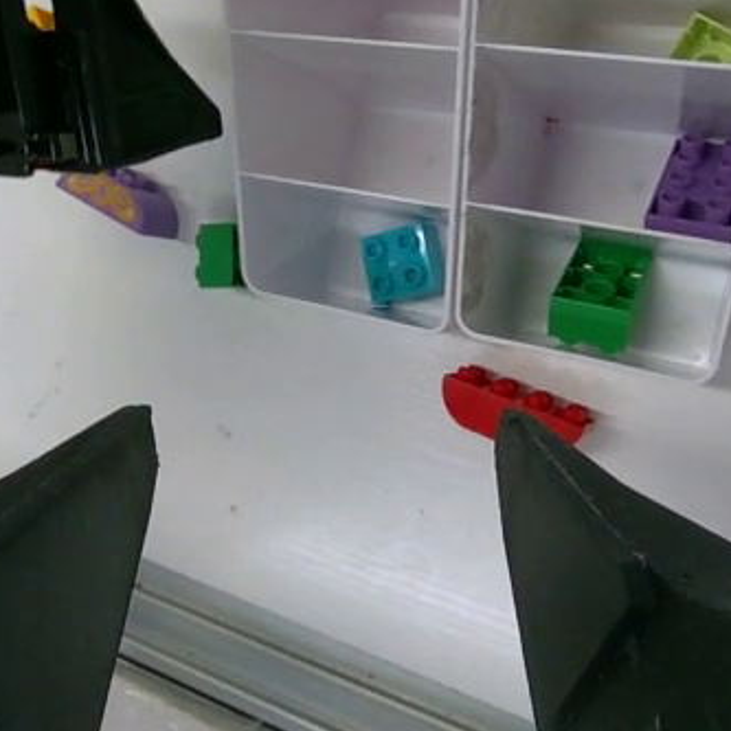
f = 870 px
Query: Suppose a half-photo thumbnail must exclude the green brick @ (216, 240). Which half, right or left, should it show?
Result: right
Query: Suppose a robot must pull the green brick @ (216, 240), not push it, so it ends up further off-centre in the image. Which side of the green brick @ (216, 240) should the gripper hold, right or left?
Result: left
